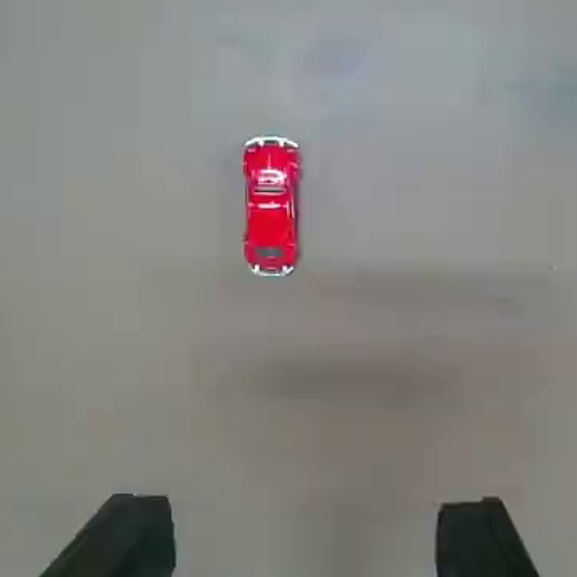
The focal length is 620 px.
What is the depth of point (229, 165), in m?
0.530
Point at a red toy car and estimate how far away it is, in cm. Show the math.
Location: (271, 205)
Opposite edges: (272, 137), (272, 276)
Apparent size = 276 - 137 = 139 px
Actual size ≈ 11.7 cm
Distance = focal length · actual size / apparent size = 620 · 11.7 / 139 = 52.2 cm
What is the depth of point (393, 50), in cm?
50.7
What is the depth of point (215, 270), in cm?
55.3
